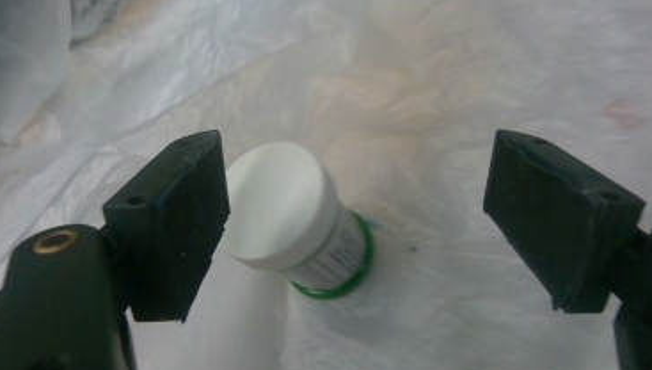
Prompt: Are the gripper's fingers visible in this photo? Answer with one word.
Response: Yes

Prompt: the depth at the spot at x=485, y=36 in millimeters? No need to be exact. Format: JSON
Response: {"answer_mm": 185}

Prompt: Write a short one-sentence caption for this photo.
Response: A small white-capped bottle with a green base sits on a crinkled plastic sheet between two dark gripper fingers.

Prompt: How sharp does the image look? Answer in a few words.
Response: Slightly blurry and grainy

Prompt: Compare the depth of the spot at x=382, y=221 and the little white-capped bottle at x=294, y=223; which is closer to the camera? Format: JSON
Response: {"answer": "little white-capped bottle at x=294, y=223"}

